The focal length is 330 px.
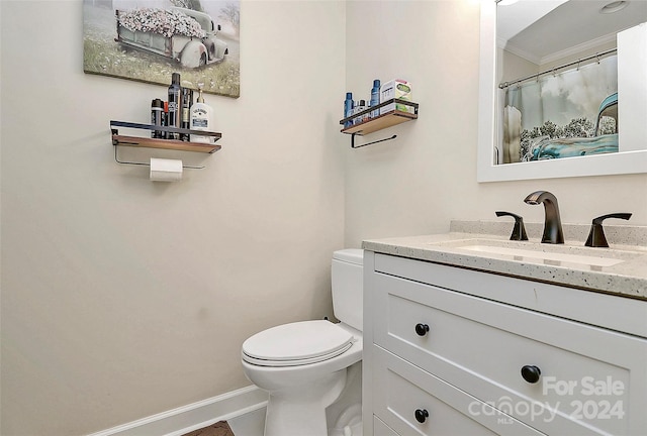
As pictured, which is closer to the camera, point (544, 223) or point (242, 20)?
point (544, 223)

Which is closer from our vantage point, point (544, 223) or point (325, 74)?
point (544, 223)

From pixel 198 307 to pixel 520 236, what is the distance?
1451 mm

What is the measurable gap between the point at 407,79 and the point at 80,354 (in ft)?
6.35

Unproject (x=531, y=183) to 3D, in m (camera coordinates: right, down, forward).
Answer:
(0.72, -0.12, 1.13)

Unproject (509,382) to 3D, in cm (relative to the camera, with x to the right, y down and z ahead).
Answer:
(40, 35, 70)

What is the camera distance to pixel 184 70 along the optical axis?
1.57m

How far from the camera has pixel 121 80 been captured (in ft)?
4.74

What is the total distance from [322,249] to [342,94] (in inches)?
38.9

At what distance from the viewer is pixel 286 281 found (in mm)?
1895

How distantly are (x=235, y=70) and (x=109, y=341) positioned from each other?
1.42 m

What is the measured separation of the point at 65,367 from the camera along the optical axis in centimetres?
137

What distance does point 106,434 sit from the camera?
144cm

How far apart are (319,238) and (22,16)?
164 cm

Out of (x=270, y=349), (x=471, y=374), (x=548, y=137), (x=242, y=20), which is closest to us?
(x=471, y=374)

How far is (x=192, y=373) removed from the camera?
1633 millimetres

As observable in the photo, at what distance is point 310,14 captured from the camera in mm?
1936

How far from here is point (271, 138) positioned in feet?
5.98

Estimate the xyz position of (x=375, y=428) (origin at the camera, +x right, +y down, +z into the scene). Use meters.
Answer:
(0.17, 0.67, 1.05)

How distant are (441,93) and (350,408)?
61.9 inches

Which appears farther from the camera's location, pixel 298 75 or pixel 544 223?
pixel 298 75

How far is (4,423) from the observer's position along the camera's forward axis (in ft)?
4.20

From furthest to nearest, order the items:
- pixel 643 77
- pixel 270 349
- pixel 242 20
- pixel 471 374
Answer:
pixel 242 20
pixel 270 349
pixel 643 77
pixel 471 374
